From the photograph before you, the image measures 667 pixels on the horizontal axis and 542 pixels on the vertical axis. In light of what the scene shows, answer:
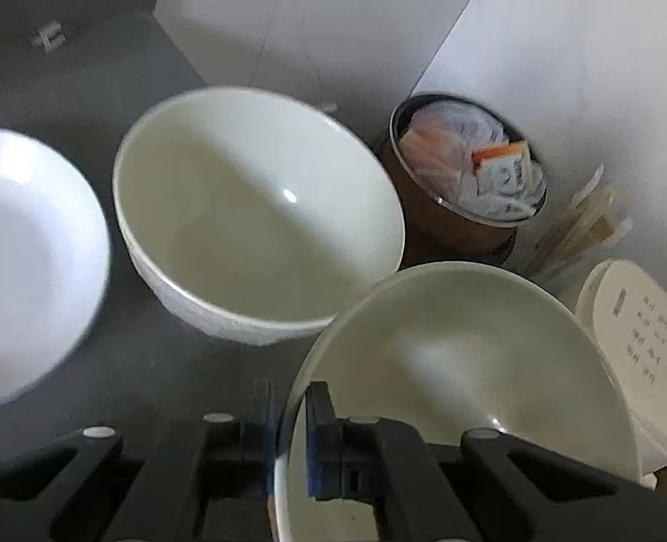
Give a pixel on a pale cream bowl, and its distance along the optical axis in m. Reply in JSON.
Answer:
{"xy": [460, 383], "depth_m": 0.208}

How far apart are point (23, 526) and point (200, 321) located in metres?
0.183

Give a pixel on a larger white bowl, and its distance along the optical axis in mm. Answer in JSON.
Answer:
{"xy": [258, 221], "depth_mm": 326}

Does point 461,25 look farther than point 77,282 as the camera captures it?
Yes

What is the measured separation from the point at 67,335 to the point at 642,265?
0.755m

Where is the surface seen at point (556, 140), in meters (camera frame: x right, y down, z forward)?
(0.333, -0.192, 0.753)

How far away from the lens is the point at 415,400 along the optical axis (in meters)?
0.203

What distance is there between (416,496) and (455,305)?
0.127 m

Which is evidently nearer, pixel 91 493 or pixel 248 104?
pixel 91 493

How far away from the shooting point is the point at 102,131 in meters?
0.333

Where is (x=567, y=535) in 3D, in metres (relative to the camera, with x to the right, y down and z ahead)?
(0.032, 0.035, 0.062)

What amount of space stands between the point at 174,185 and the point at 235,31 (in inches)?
12.32

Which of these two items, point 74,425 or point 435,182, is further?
point 435,182

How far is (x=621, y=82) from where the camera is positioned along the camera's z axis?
0.645m

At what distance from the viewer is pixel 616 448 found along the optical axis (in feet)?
0.583

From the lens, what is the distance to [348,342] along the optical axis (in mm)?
171

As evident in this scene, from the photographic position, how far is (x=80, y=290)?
24.7 centimetres

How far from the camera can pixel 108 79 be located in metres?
0.359

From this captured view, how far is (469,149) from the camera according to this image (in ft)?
2.174

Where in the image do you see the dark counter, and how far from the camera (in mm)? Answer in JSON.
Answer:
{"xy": [122, 65], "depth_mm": 371}
